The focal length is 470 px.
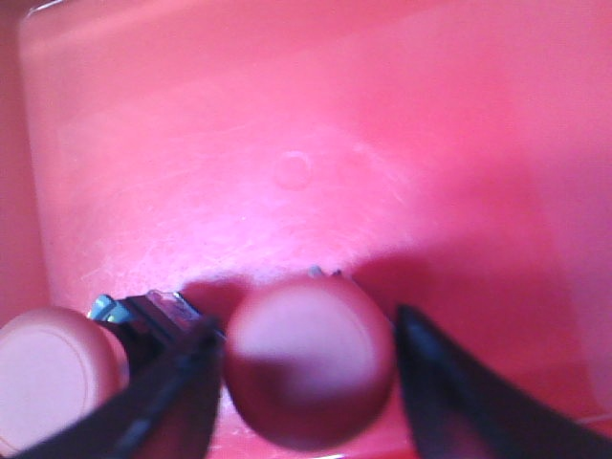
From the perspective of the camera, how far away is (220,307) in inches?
7.38

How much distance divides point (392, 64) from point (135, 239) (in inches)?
4.99

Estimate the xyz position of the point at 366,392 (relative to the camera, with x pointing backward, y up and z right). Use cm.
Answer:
(-9.7, -3.6, 1.3)

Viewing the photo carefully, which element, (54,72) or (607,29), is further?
(54,72)

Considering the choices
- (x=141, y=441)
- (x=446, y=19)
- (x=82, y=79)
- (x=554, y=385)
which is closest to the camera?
(x=141, y=441)

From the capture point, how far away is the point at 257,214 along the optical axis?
0.620ft

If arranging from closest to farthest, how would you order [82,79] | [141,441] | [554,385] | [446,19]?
[141,441] < [554,385] < [446,19] < [82,79]

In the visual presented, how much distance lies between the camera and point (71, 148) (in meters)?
0.210

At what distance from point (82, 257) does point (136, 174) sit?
0.042 meters

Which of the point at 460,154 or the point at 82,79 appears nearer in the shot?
the point at 460,154

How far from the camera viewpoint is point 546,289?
0.165 meters

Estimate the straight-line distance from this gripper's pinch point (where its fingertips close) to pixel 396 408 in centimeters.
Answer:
7.0

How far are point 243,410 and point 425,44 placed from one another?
0.148 m

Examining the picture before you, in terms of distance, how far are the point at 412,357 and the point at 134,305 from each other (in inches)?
3.92

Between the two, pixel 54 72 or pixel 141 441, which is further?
pixel 54 72

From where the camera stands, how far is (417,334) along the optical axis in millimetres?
98

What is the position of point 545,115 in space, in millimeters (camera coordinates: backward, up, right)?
(-172, 37, 88)

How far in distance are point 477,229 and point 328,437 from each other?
10.2 centimetres

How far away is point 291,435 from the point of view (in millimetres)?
101

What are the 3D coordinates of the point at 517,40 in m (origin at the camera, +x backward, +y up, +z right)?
(-0.177, 0.066, 0.080)

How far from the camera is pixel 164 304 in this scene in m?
0.175

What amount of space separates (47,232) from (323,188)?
122mm

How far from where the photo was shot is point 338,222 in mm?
182

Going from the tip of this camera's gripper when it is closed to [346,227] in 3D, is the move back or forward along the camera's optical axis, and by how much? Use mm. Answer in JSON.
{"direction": "forward", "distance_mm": 65}

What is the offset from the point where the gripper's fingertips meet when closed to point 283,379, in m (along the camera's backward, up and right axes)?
(0.015, -0.003, -0.007)

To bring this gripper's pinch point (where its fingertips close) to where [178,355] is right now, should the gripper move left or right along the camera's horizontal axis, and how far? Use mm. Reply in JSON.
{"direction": "left", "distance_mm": 27}

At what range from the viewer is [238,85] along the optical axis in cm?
19.8
